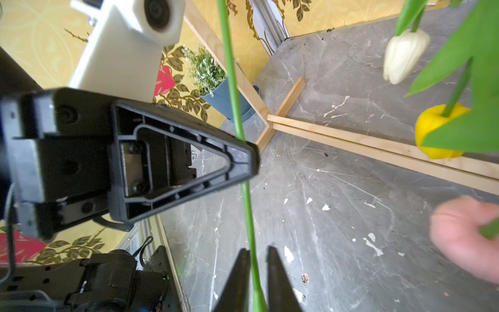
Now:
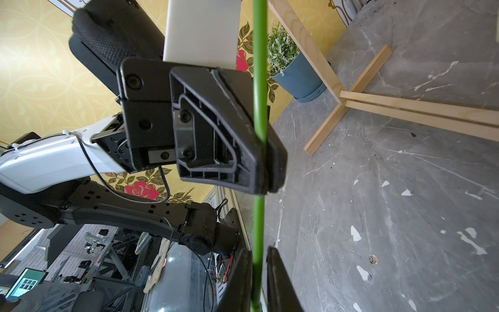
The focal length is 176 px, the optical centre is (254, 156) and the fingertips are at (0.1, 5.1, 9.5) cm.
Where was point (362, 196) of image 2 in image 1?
[292, 215]
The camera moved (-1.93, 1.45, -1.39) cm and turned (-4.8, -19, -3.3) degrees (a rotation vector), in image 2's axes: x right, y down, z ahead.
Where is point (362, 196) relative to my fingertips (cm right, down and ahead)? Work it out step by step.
In image 1: (292, 215)
Lens distortion: small, but non-square pixels can throw off triangulation
Estimated depth ≈ 28.3 cm
Right of the camera ≈ 17.3 cm
Down from the camera ≈ 6.0 cm
Offset = (right, down, depth) - fingertips = (17.3, 6.0, 28.3) - (0.1, 5.1, 9.5) = (17.2, 0.9, 18.8) cm
Would the fingertips close on that exact spot? no
